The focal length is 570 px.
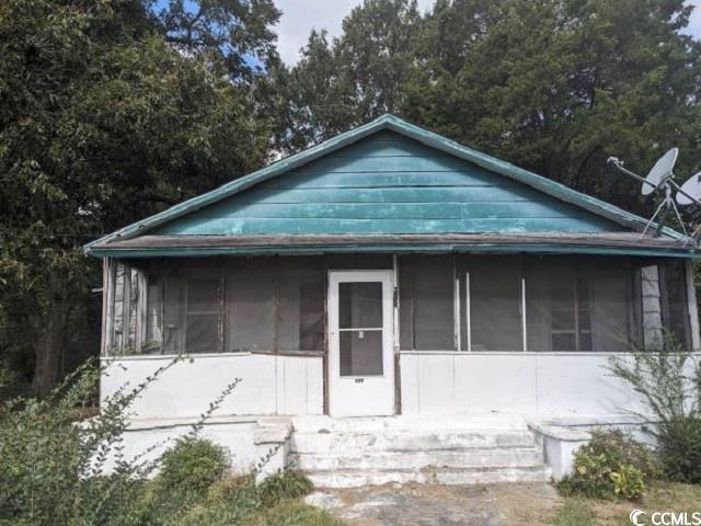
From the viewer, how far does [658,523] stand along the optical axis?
17.6 ft

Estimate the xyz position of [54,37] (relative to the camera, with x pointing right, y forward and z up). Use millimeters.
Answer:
(-5600, 10836, 4254)

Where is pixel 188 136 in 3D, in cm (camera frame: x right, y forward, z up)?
(-347, 1233, 272)

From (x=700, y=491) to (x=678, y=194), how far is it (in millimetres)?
4216

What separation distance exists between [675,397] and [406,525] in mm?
3661

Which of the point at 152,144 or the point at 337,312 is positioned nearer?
the point at 337,312

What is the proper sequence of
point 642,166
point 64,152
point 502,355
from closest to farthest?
1. point 502,355
2. point 64,152
3. point 642,166

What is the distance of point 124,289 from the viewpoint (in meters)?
9.05

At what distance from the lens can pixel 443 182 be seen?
918cm

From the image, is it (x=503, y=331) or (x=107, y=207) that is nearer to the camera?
(x=503, y=331)

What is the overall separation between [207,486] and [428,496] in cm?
246

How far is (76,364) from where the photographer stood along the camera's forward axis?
60.6 ft

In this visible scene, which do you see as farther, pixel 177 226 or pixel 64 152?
pixel 64 152

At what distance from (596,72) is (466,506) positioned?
1949 centimetres

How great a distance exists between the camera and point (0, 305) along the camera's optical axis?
11.7m

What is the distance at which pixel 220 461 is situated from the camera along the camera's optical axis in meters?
6.71

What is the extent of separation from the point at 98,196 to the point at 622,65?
716 inches

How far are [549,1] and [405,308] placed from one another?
61.8 ft

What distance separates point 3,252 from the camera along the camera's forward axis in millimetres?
10477

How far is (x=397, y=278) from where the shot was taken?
8312mm

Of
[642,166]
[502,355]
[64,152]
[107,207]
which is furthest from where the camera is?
[642,166]

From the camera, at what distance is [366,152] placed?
9383 millimetres

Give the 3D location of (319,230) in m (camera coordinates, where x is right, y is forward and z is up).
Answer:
(-0.48, 8.87, 0.50)
